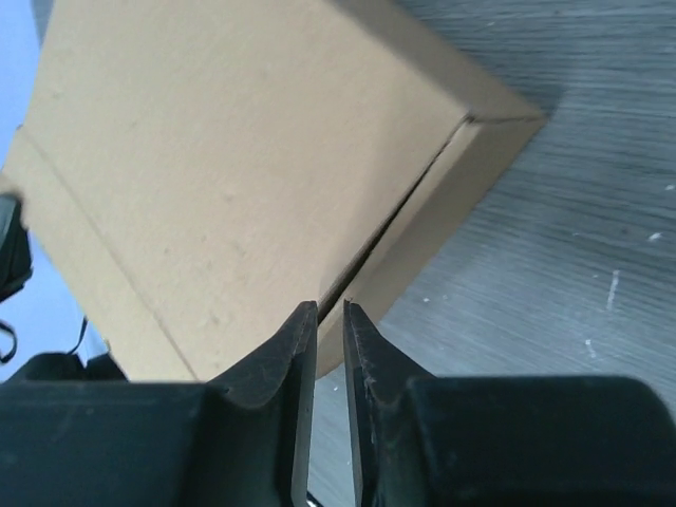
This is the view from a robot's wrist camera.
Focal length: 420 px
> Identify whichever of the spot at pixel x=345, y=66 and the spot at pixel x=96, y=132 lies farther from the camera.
The spot at pixel x=96, y=132
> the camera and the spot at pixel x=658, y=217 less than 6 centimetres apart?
Nope
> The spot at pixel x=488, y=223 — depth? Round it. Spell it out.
Nineteen centimetres
